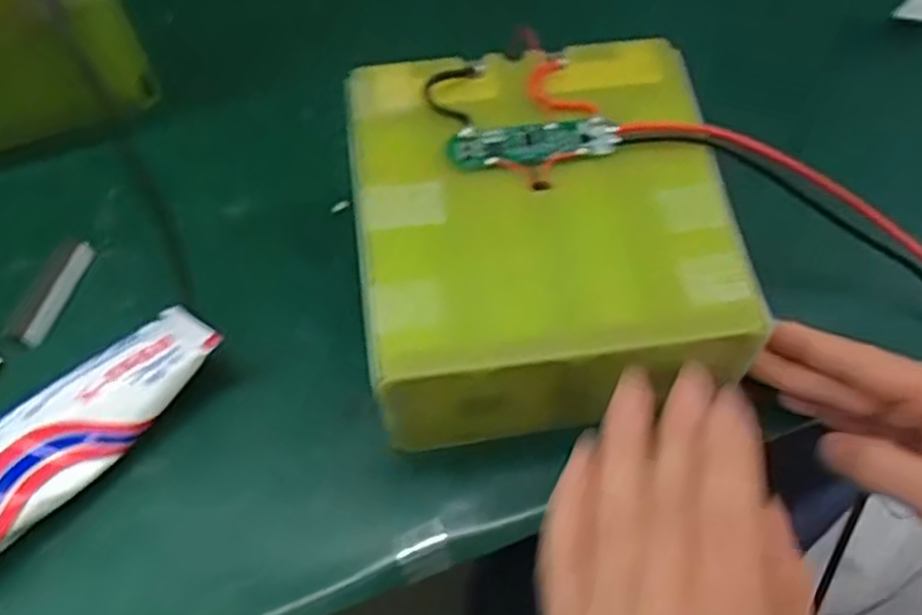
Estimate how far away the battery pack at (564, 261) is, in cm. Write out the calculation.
Edges: (362, 312), (748, 253)
Actual size: about 16.3 cm
Size in the image = sqrt((748 - 362)^2 + (312 - 253)^2) = 390 px
Focal length: about 790 px
Distance = focal length * actual size / size in the image = 790 * 16.3 / 390 = 33.0 cm
